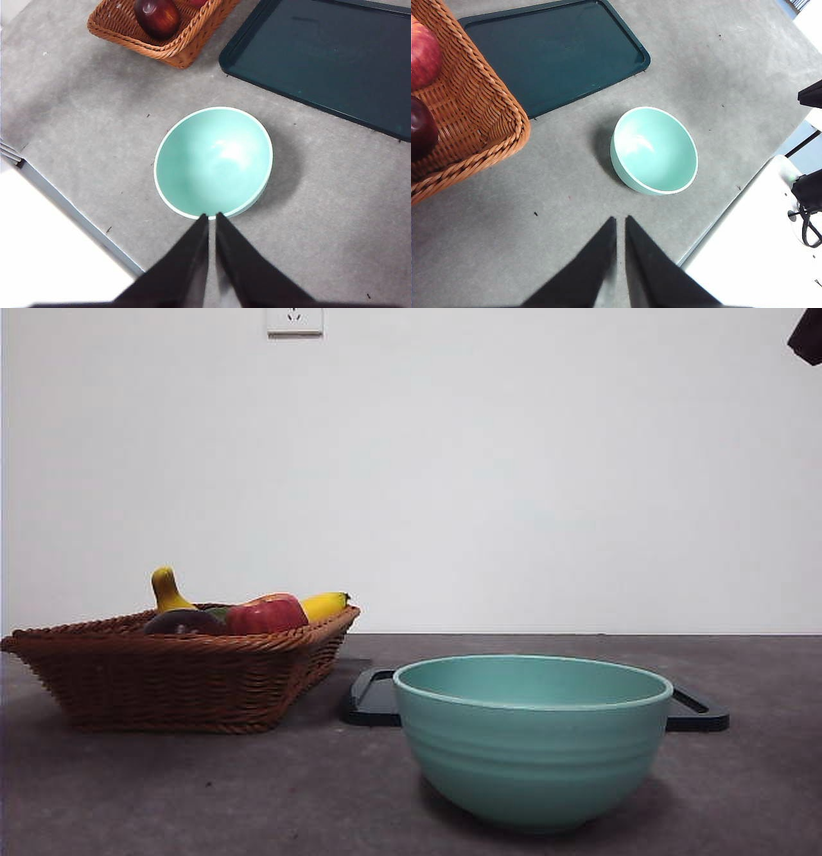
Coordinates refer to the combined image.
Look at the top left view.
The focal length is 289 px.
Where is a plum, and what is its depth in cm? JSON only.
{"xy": [156, 16], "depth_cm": 40.7}
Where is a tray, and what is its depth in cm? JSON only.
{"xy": [327, 58], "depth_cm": 35.1}
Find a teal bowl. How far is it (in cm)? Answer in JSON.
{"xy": [213, 162], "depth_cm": 34.1}
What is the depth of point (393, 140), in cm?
29.2
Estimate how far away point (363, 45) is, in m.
0.344
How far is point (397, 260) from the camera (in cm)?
24.8
